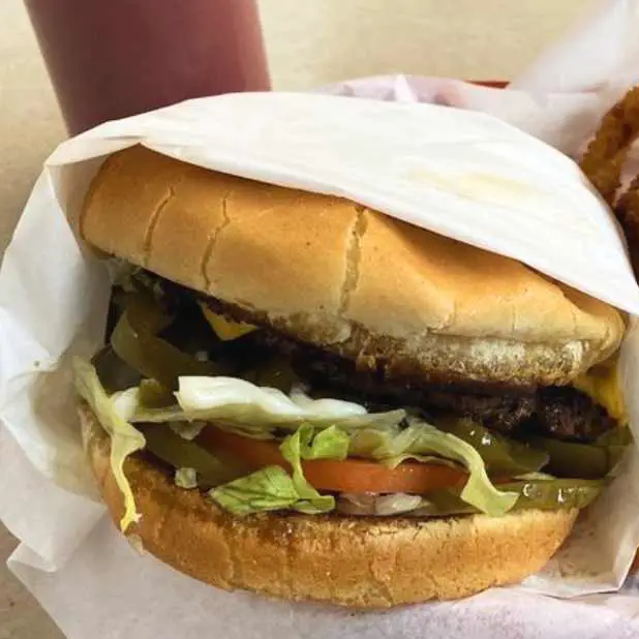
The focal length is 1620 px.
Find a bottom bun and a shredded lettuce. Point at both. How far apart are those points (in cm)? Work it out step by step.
Bottom bun: pixel (324, 541), depth ≈ 32.6 cm
Shredded lettuce: pixel (301, 446), depth ≈ 32.4 cm
Difference across the image ≈ 2.0 cm
Depth difference = 32.6 - 32.4 = 0.2 cm
Straight-line distance = √(difference across the image² + depth difference²) = √(2.0² + 0.2²) = 2.0 cm
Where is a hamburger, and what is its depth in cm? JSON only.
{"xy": [336, 394], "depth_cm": 34.0}
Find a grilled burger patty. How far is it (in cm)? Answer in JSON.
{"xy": [412, 391], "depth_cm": 33.7}
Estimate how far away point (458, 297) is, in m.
0.320
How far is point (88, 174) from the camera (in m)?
0.359
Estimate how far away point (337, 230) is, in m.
0.318
